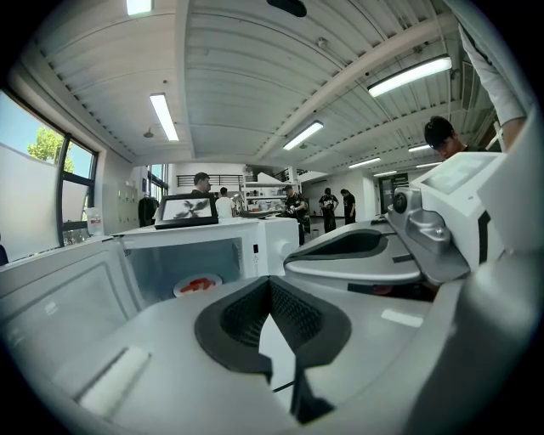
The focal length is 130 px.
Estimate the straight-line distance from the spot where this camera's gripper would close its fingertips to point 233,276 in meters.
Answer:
0.395

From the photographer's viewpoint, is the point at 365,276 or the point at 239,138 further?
the point at 239,138

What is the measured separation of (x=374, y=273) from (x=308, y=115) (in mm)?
2914

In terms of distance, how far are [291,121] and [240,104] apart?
1040mm

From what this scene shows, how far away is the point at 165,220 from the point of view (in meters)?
0.245

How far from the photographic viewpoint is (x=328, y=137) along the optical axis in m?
2.853

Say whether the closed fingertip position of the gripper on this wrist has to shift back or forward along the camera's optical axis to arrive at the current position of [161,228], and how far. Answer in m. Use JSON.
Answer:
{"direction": "forward", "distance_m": 0.124}

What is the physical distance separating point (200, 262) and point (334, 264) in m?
0.504

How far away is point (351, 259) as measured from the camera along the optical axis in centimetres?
8.0

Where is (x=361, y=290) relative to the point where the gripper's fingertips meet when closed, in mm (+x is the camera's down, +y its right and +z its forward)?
(-5, 51, -43)

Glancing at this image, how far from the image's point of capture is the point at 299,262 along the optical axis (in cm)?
10.1

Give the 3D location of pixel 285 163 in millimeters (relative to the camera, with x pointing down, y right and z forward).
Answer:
(-1860, 500, 4295)

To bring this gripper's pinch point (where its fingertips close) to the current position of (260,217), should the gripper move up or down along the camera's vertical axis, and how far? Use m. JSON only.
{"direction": "up", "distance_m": 0.049}

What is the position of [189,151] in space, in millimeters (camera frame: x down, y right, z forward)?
(-1793, -2256, 2973)

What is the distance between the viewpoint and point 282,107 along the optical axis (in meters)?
1.875

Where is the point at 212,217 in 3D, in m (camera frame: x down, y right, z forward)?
(0.002, -0.143, 0.297)

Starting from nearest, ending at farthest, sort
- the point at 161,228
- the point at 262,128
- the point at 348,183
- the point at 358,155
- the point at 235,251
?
the point at 161,228 → the point at 235,251 → the point at 262,128 → the point at 358,155 → the point at 348,183

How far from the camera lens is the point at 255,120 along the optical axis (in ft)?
7.191

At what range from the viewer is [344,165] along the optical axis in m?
4.374

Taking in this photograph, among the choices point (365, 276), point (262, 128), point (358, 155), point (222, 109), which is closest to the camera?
point (365, 276)

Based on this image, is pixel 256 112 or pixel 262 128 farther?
pixel 262 128

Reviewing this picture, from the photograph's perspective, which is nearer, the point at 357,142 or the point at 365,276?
the point at 365,276

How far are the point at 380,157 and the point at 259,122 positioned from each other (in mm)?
4250

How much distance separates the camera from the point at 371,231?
4.00 inches

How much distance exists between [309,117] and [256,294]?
3009 mm

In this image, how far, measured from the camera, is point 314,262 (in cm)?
9.4

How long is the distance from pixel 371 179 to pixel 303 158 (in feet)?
10.155
